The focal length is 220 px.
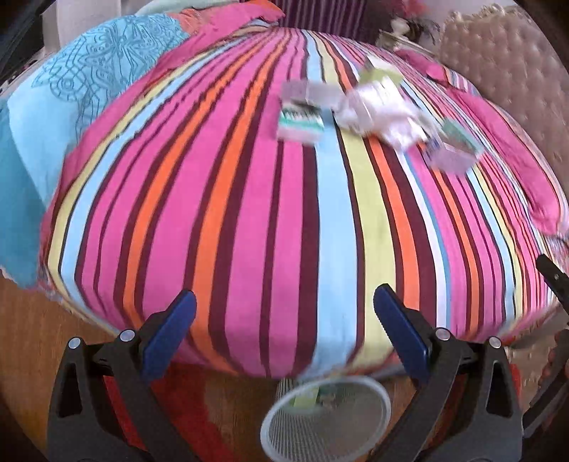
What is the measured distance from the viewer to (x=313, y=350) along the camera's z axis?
0.485 ft

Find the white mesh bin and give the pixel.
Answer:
[325, 421]

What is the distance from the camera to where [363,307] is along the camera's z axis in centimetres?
15.5

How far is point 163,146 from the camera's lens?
215 millimetres

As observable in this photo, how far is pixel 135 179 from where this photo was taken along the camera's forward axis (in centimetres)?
18.7

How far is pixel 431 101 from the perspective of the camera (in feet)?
1.439

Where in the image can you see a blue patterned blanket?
(71, 89)

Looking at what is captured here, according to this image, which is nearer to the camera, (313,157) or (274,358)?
(274,358)

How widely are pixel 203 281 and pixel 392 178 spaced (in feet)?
0.722

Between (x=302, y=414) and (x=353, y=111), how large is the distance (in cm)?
67.2

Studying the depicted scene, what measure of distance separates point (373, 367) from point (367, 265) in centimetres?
10.3

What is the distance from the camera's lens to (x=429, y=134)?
270mm

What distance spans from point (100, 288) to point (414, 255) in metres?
0.288

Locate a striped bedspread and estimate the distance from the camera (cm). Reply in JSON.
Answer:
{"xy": [249, 220], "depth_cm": 17.8}

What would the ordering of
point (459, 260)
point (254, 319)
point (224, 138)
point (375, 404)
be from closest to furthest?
point (254, 319)
point (459, 260)
point (224, 138)
point (375, 404)

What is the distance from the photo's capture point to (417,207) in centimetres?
20.5

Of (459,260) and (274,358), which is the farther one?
(459,260)

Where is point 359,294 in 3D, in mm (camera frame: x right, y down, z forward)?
(58, 49, 159)

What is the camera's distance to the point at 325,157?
22.5 centimetres

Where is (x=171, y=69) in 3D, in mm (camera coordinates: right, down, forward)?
(-266, -386, 360)
